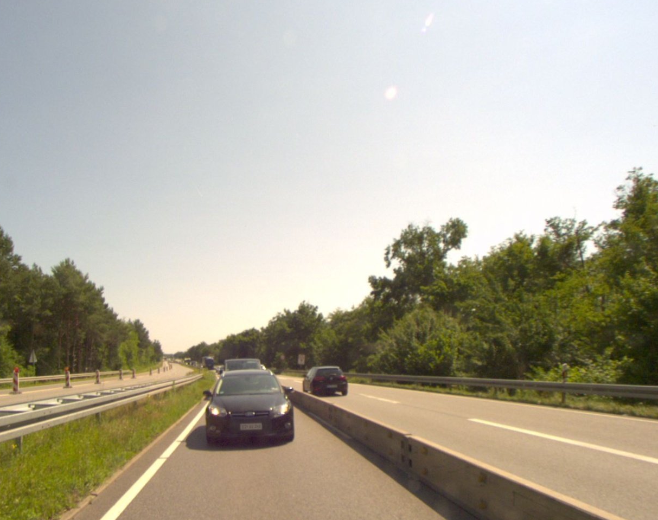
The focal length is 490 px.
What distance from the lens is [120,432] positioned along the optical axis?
9.26 metres

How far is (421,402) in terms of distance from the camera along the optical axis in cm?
1979

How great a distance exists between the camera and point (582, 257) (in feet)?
139

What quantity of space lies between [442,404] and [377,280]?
43.5 m

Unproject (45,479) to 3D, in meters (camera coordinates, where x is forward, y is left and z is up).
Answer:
(5.41, 3.63, -2.74)

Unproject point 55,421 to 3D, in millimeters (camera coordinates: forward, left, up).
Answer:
(6608, 4154, -2369)

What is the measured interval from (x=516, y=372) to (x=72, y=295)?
5200 cm

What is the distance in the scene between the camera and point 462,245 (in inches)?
2389

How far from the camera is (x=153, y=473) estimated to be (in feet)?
22.9

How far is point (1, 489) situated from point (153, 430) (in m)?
6.06

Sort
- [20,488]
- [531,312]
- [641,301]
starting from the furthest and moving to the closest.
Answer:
[531,312], [641,301], [20,488]

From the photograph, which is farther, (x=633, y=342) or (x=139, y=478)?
(x=633, y=342)

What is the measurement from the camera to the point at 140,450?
834cm

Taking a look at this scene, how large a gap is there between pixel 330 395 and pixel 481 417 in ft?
27.6

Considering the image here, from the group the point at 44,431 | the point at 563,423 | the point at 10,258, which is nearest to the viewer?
the point at 44,431

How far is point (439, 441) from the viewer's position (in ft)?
33.5

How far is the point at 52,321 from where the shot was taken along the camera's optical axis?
2386 inches

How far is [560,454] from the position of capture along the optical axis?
28.7 feet

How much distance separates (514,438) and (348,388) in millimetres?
11033

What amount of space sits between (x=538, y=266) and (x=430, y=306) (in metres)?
10.1

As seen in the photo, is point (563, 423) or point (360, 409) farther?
point (360, 409)

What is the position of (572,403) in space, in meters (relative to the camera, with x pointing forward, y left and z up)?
(16.47, -7.52, -4.65)

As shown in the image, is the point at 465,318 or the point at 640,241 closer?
the point at 640,241
